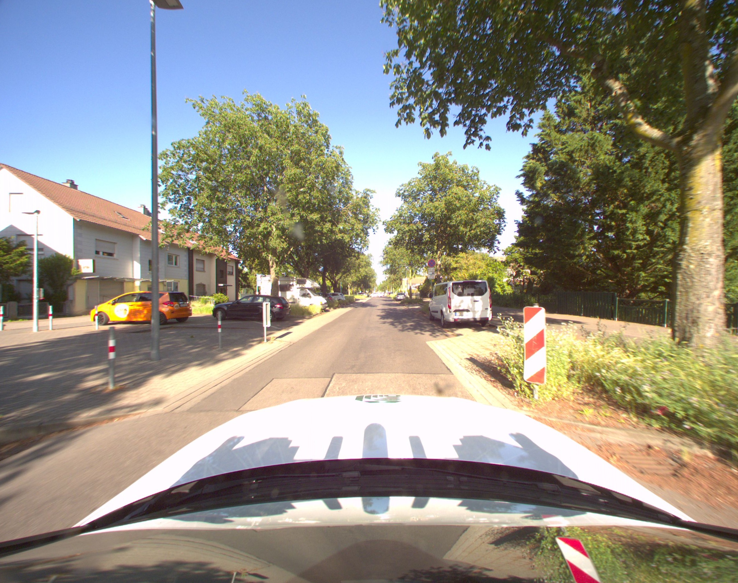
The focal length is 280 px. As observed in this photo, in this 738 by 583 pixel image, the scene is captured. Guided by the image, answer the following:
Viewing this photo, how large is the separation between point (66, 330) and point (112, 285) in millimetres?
13777

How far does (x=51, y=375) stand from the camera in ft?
17.3

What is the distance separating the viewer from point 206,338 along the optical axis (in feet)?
30.4

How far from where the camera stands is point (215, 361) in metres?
6.30

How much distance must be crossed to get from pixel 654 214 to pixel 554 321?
194 inches

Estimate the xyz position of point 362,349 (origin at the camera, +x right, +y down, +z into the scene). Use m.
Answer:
(-0.30, 1.58, 7.46)

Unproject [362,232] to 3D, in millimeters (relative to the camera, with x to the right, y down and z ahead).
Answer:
(-758, -3538, 17218)

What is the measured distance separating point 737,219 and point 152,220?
57.0 ft

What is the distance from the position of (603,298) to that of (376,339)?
10582 mm

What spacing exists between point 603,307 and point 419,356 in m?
10.5

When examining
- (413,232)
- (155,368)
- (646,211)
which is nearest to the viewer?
(155,368)

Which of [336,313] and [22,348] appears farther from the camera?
[336,313]

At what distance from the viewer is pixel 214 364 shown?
6.09 metres

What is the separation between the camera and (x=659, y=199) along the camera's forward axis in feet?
30.8

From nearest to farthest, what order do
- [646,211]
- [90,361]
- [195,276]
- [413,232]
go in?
[90,361], [646,211], [413,232], [195,276]

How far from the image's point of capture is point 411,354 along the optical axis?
22.0 feet

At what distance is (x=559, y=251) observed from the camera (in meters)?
12.1

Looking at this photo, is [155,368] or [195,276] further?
[195,276]

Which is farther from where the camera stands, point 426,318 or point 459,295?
point 426,318

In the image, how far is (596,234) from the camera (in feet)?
42.3

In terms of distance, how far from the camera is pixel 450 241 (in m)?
20.0

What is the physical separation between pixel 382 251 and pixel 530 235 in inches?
1028

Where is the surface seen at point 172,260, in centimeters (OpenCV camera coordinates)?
(-2249, -323, 3077)
